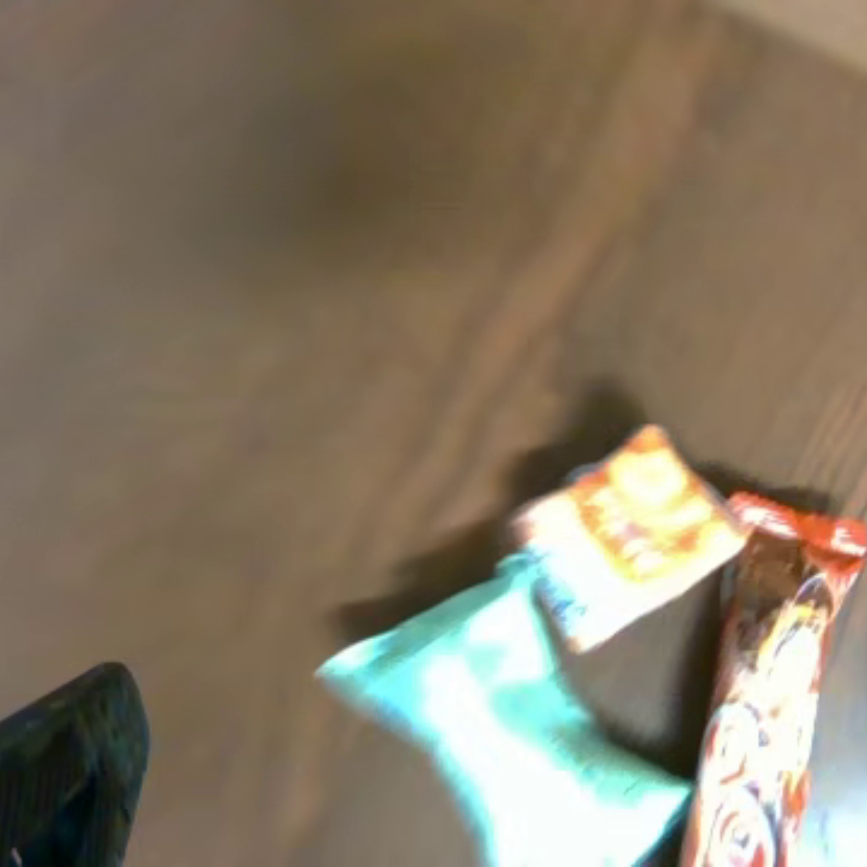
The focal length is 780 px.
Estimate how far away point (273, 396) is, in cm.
32.5
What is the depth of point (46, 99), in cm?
35.0
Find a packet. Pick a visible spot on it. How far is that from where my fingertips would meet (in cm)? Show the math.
Where the fingertips would meet: at (518, 717), depth: about 9.5 cm
Packet: at (632, 531), depth: about 27.8 cm
Ahead = object depth - fingertip depth = 27.8 - 9.5 = 18.3 cm
Right of the fingertips: about 4.0 cm
Down from the fingertips: about 0.1 cm
Straight-line distance = sqrt(ahead^2 + right^2 + down^2) = sqrt(18.3^2 + 4.0^2 + 0.1^2) = 18.7 cm
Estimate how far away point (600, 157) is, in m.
0.325
